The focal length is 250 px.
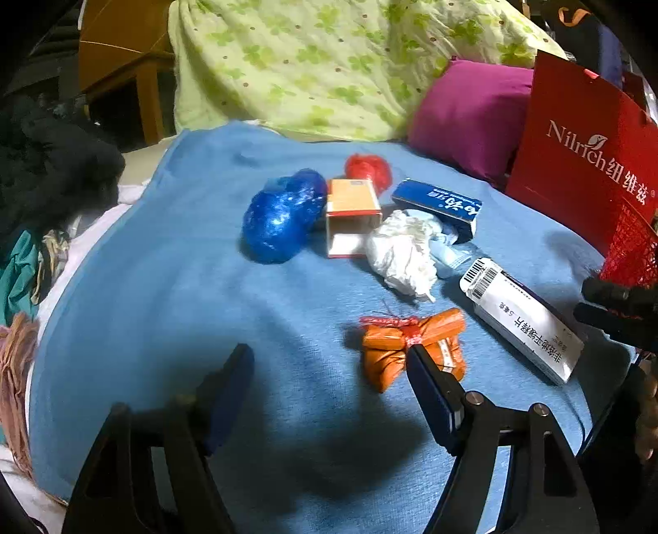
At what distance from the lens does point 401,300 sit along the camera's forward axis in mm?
195

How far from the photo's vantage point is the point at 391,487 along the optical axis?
9.6 cm

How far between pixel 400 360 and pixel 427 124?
24.64 inches

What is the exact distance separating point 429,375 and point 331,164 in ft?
1.454

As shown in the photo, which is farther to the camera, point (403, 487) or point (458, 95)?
point (458, 95)

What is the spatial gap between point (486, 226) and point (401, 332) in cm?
23.1

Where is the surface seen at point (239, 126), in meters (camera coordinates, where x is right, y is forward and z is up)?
(-0.224, 0.520, 0.392)

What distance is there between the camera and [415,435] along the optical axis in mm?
117

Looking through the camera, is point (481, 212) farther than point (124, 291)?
Yes

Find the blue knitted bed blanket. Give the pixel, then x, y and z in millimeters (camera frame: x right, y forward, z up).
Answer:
(173,288), at (-145, 205, -6)

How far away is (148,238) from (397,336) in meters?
0.326

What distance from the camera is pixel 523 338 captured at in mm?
142

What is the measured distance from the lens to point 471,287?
174 mm

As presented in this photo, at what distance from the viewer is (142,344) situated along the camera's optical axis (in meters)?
0.158

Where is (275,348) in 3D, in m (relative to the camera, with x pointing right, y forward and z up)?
(-0.035, 0.163, -0.044)

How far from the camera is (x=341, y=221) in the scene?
217mm

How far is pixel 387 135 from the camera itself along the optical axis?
75.3cm

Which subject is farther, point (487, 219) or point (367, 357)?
point (487, 219)
